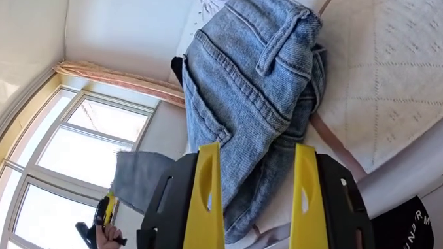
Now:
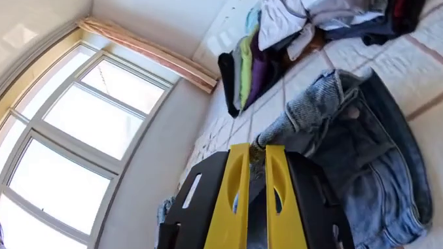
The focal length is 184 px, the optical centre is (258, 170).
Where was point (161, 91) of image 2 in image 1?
[145, 118]
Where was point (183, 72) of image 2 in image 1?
[161, 95]
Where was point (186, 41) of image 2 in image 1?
[159, 66]
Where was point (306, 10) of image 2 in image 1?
out of view
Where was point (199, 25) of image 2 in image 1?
[168, 47]
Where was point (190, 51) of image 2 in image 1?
[165, 74]
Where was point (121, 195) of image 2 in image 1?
[120, 224]
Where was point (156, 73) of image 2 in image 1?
[137, 102]
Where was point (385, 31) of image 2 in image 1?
out of view
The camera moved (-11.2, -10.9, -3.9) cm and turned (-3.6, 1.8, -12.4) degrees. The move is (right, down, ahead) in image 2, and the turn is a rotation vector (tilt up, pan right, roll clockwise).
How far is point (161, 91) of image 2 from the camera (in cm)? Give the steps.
In image 1: (145, 118)
Lens distortion: too large to triangulate
Depth ≈ 190.7 cm
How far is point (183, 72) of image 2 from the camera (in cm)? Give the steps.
In image 1: (161, 95)
Lens distortion: too large to triangulate
Depth ≈ 181.5 cm
